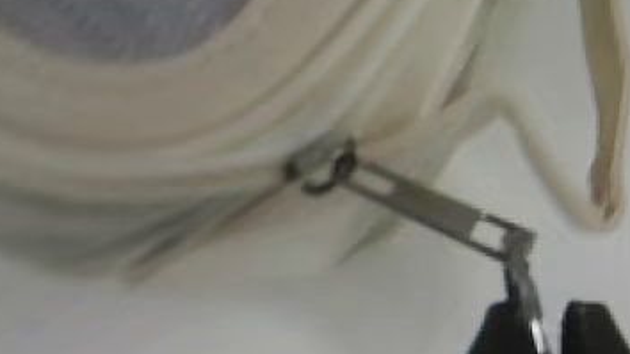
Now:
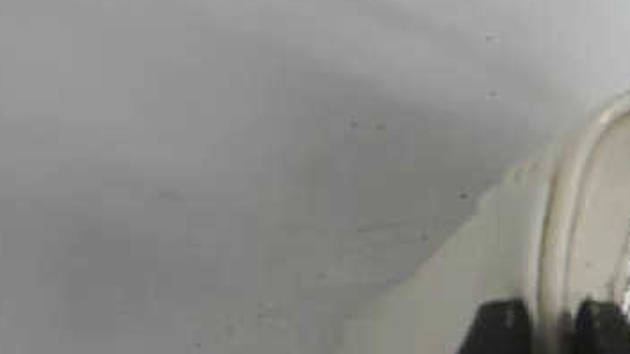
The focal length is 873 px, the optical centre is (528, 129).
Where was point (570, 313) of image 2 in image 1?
moved
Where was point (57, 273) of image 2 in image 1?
out of view
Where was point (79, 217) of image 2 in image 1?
out of view
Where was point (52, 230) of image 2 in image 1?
out of view
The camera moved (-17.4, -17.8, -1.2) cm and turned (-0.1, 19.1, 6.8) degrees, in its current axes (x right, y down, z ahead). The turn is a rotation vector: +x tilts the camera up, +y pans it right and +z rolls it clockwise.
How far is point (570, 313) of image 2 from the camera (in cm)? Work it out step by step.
Match in image 1: it moved, so can't triangulate
Estimated depth: about 12.0 cm
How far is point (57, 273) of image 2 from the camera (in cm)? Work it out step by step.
Match in image 1: out of view, so can't triangulate
Estimated depth: about 21.6 cm
